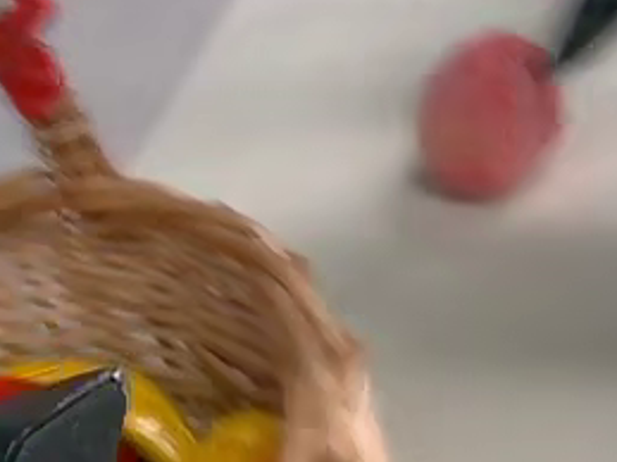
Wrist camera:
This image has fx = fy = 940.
1. Check whether the distance from the camera to point <472, 110> exceeds 10 cm.
A) No
B) Yes
B
2. Which is the far one, point <441, 175> or point <287, 275>?
A) point <441, 175>
B) point <287, 275>
A
3. Along the viewing direction, how far away is point <472, 258>?
A) 34.7 cm
B) 50.5 cm
A
4. Depth of point <553, 86> from the viewer?
A) 22.4 cm
B) 35.7 cm
C) 56.7 cm
B
5. In this image, which is closer: point <408, 236> or point <44, 70>?
A) point <44, 70>
B) point <408, 236>
A
6. How far would I have to move to get from point <441, 175> to point <472, 258> in a straight line?
A) 1.8 cm
B) 8.2 cm
C) 3.9 cm
C
